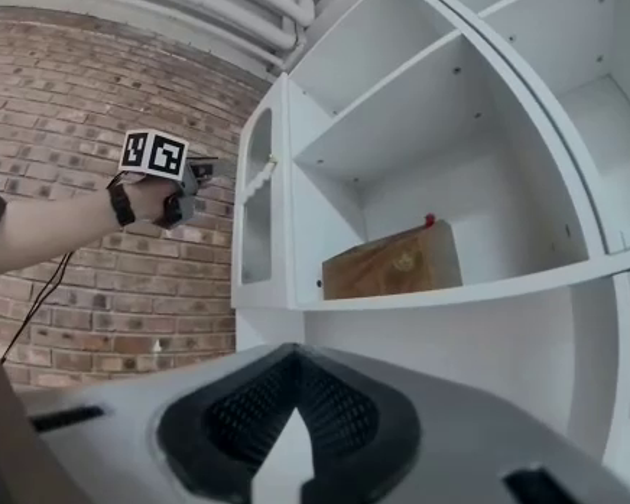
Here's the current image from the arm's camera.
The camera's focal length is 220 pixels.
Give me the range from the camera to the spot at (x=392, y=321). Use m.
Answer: 0.502 m
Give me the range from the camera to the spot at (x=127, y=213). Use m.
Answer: 0.268 m
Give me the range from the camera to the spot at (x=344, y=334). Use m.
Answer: 0.604 m
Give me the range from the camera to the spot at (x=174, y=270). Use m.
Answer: 0.600 m
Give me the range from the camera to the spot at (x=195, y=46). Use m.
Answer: 0.766 m
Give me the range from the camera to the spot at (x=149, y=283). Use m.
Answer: 0.543 m
